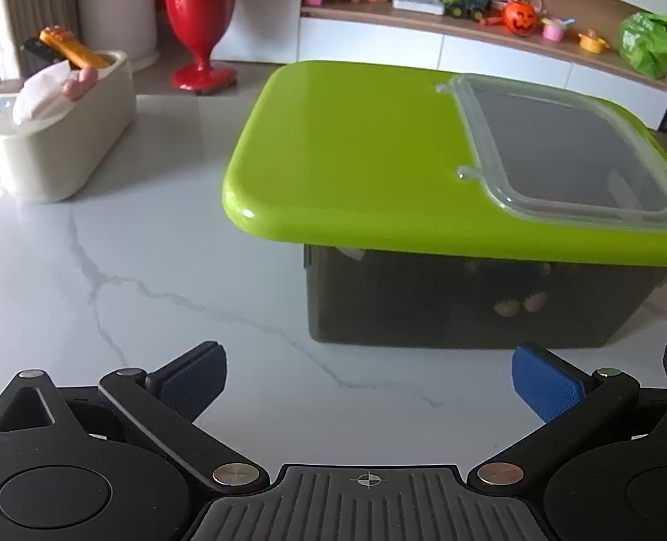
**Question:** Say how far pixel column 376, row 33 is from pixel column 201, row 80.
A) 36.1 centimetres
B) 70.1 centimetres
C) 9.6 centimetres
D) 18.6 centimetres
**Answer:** B

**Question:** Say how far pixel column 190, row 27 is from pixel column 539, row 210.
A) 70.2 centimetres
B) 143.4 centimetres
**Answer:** B

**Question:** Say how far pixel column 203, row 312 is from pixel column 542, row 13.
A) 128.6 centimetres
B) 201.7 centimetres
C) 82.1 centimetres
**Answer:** B

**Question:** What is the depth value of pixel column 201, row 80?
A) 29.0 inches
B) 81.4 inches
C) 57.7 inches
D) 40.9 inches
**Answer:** C

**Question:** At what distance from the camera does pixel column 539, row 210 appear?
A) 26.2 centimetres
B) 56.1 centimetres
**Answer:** A

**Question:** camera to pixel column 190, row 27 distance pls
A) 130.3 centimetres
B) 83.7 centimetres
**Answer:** A

